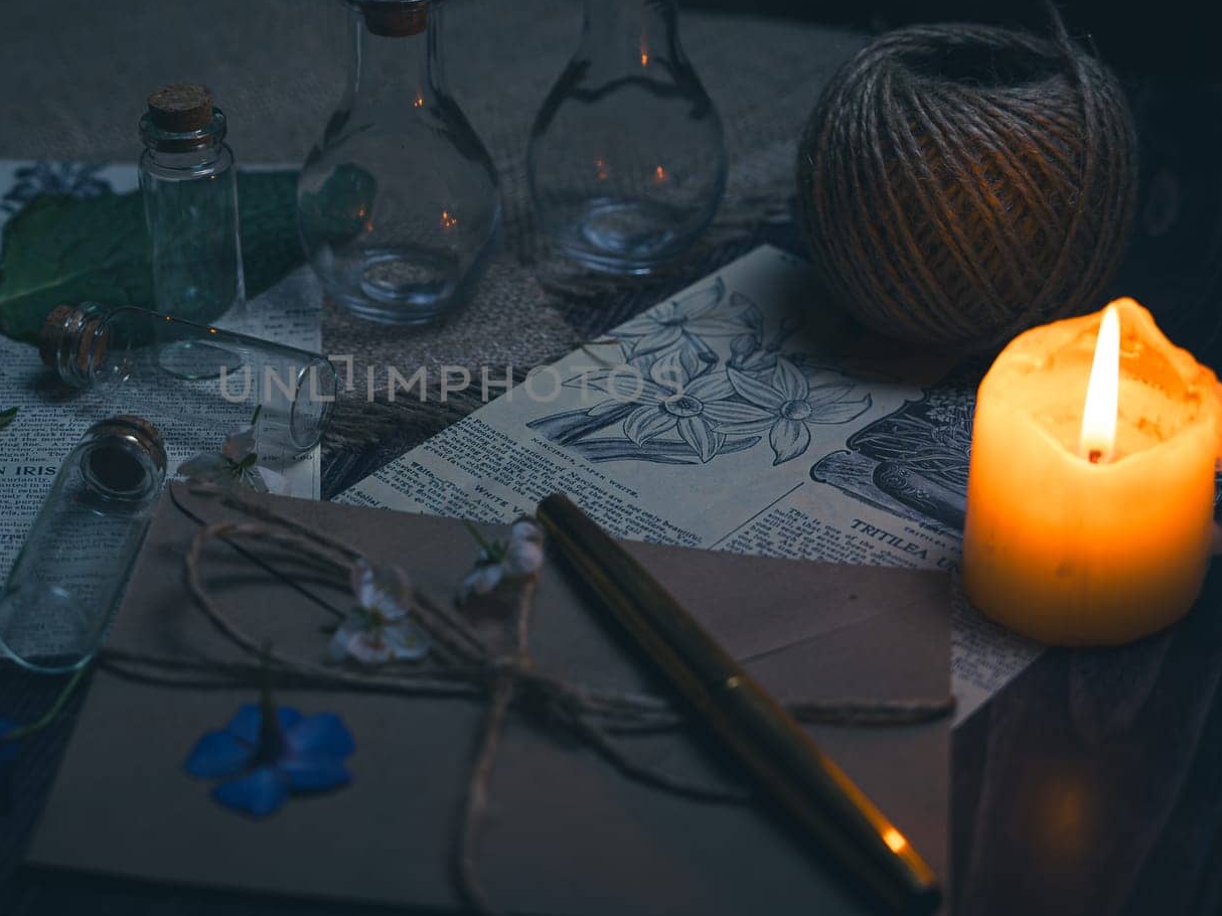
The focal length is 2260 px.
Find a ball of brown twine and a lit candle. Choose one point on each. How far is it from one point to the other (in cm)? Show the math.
Ball of brown twine: pixel (967, 182), depth ≈ 49.7 cm
Lit candle: pixel (1092, 478), depth ≈ 43.0 cm
Gap across the image ≈ 6.3 cm
Depth gap = 49.7 - 43.0 = 6.7 cm
Distance = √(gap across the image² + depth gap²) = √(6.3² + 6.7²) = 9.2 cm
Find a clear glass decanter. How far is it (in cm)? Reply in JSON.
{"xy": [397, 156], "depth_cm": 55.1}
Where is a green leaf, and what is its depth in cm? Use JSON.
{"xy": [99, 261], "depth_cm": 56.8}
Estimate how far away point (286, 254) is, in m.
0.577
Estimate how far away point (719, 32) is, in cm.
68.4
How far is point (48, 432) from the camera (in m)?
0.518
